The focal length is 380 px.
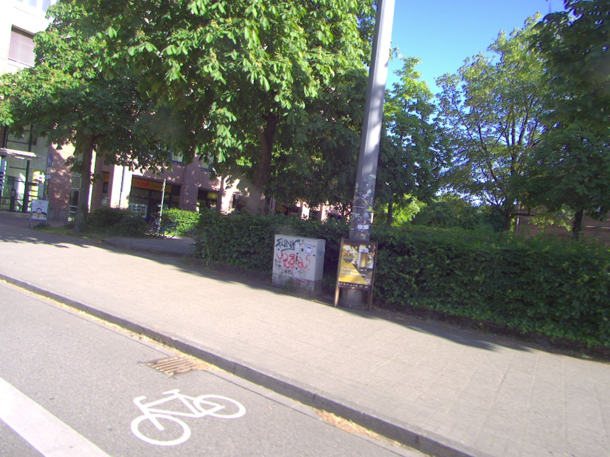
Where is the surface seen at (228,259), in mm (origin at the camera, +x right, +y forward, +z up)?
(-1966, 9858, -777)

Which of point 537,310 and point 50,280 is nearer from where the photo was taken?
point 537,310

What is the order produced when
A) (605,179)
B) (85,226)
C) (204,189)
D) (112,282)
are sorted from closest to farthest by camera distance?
(112,282)
(605,179)
(85,226)
(204,189)

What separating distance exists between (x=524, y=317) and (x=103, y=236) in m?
15.9

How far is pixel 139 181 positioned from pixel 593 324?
106ft

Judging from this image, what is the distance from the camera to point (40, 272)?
25.9 feet

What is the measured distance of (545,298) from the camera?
5.88 metres

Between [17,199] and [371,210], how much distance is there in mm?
30034

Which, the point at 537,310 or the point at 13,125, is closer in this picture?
the point at 537,310

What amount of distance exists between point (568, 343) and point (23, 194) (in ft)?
120

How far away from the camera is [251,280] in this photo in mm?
8974

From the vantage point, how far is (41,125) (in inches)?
638

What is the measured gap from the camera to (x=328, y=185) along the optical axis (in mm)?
12414

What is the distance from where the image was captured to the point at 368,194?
274 inches

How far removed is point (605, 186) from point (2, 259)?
19230 mm

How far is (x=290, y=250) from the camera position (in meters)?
8.08

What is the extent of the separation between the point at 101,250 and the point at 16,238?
3.15 metres

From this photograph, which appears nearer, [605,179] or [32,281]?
[32,281]

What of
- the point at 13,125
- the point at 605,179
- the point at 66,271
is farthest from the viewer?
the point at 13,125

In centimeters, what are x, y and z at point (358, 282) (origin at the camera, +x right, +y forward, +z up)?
(100, 696, -97)

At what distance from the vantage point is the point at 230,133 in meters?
8.92

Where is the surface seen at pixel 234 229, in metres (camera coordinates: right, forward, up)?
(-1.80, 9.79, -0.02)

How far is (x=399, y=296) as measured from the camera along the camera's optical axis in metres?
7.16
